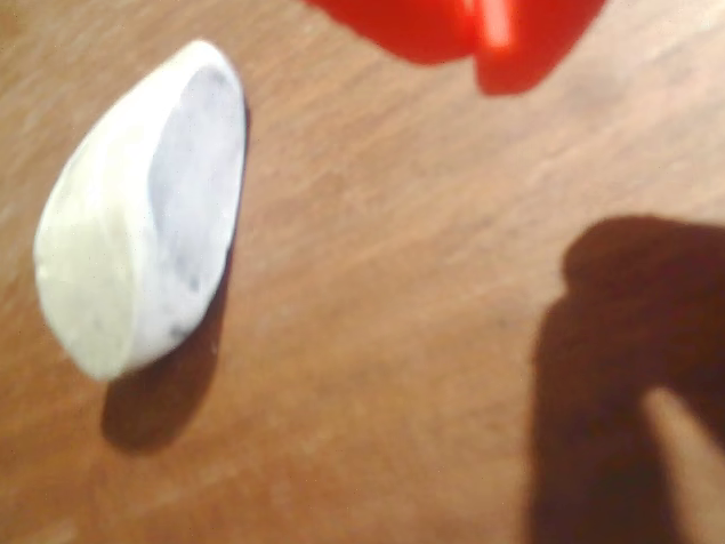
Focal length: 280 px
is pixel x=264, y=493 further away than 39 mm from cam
Yes.
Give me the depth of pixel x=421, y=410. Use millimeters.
66 mm.
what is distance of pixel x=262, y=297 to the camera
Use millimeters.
79 mm.
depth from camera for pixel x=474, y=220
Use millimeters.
63 mm.
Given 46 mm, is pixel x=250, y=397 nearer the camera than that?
No.
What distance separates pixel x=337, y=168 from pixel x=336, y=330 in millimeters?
42 mm.
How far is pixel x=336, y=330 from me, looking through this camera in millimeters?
72 mm.
